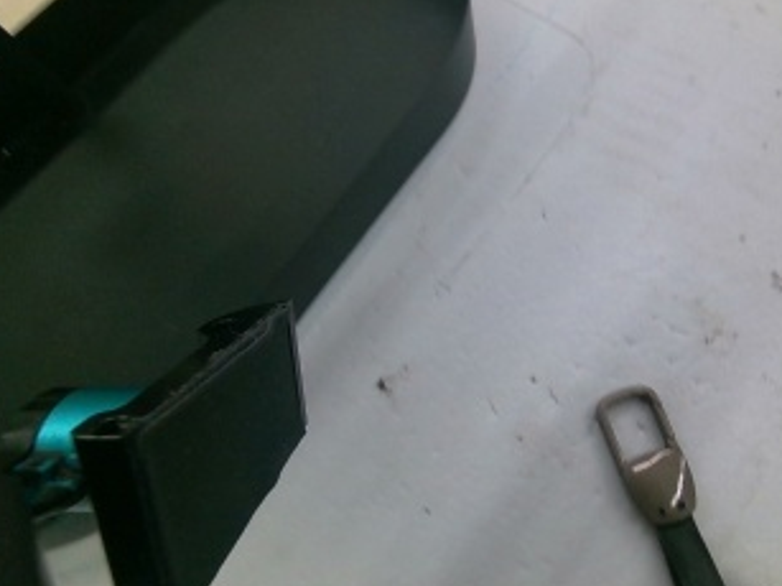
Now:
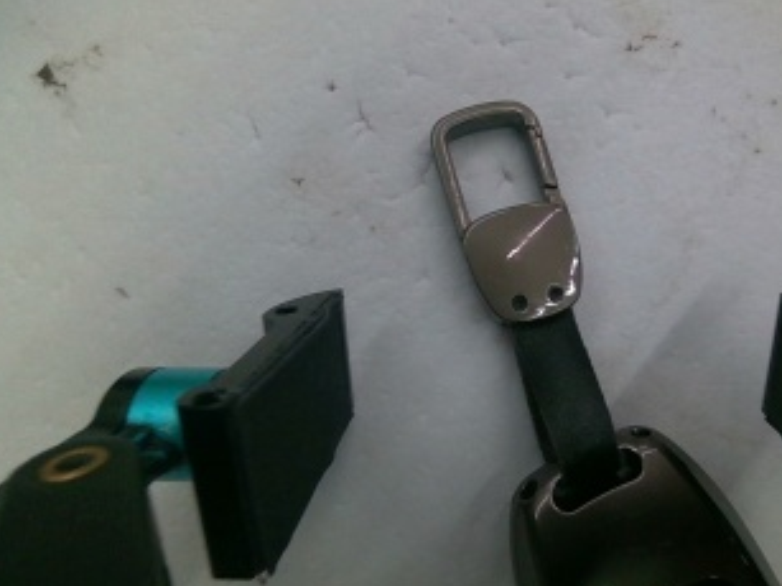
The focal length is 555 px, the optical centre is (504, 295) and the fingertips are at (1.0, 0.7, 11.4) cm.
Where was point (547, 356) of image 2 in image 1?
[680, 546]
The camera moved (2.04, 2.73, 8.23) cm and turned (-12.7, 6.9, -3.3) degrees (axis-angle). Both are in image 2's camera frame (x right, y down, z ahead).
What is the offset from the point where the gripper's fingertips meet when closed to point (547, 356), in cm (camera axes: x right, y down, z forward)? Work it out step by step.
Match in image 1: (680, 546)
Lens distortion: too large to triangulate
Depth ≈ 9.6 cm
Right of the camera = (x - centre x) * depth / focal length = (547 - 504) * 9.6 / 555 = 0.7 cm
Down from the camera = (y - centre y) * depth / focal length = (356 - 295) * 9.6 / 555 = 1.1 cm
Offset = (right, down, depth) - fingertips = (0.7, 1.1, 9.6) - (1.0, 0.7, 11.4) = (-0.3, 0.4, -1.8) cm
Would closing now pinch that exact spot? yes
